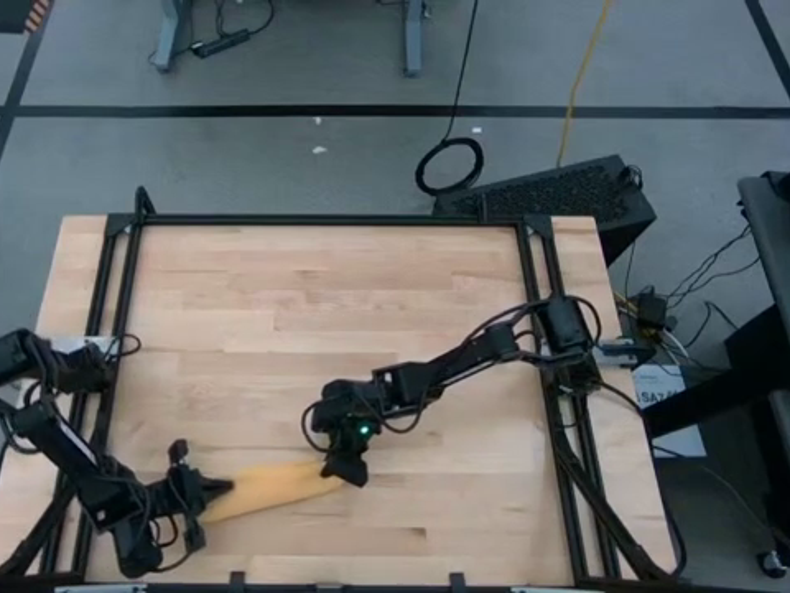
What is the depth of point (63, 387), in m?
0.886
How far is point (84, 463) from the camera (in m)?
0.723
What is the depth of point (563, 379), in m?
0.893
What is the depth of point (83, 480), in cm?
73.8
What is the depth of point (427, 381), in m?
0.797
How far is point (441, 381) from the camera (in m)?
0.776
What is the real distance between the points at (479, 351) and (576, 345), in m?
0.122
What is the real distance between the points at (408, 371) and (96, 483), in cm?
48.8
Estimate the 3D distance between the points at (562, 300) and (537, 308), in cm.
3.4
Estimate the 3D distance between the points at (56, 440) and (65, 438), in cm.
1.0
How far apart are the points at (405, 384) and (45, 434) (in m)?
0.511
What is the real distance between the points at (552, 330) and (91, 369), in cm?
73.6
